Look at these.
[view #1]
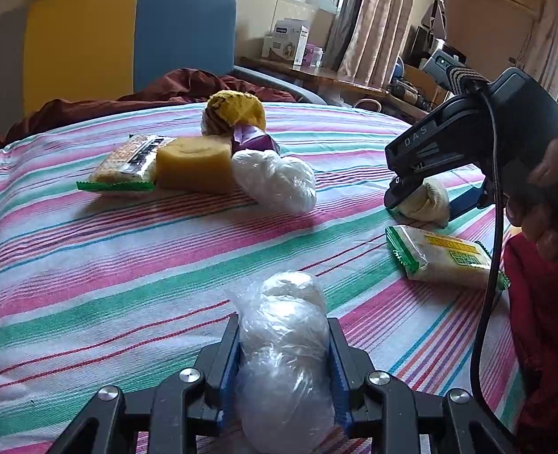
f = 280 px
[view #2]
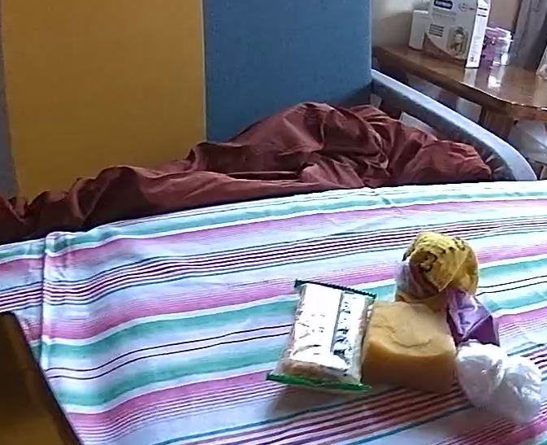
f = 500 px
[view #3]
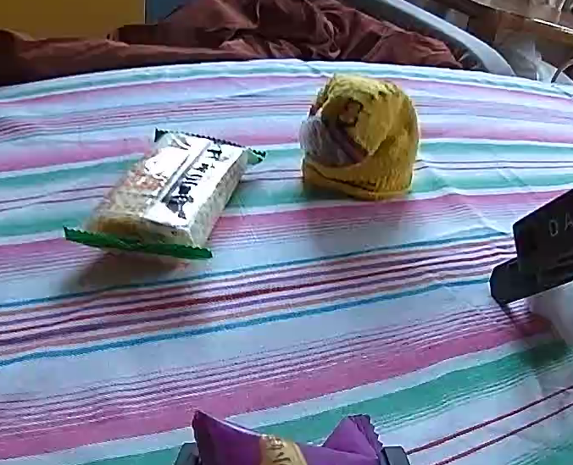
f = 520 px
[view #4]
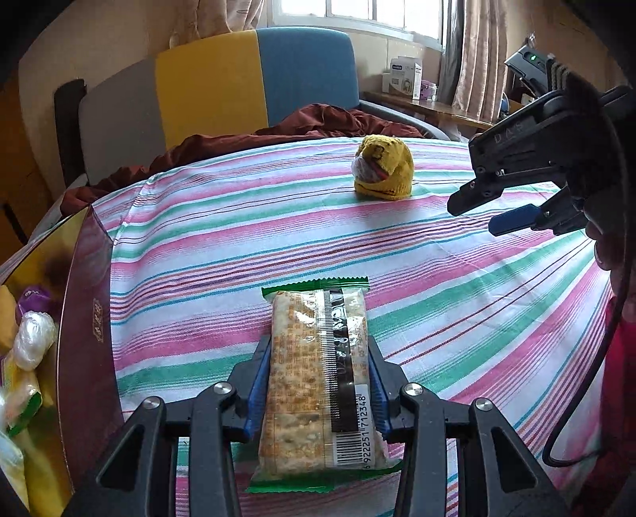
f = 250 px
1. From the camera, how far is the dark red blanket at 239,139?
35.5 centimetres
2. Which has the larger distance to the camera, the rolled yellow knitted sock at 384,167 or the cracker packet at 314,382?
the rolled yellow knitted sock
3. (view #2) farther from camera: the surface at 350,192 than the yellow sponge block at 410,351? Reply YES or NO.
YES
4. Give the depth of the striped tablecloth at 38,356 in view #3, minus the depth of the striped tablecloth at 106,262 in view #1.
3.6 centimetres
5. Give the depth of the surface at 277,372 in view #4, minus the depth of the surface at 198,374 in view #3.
-8.1 centimetres
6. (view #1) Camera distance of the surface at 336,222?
21.3 centimetres
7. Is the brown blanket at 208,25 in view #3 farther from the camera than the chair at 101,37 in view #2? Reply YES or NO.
NO
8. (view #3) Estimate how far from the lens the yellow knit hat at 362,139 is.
25.0 centimetres
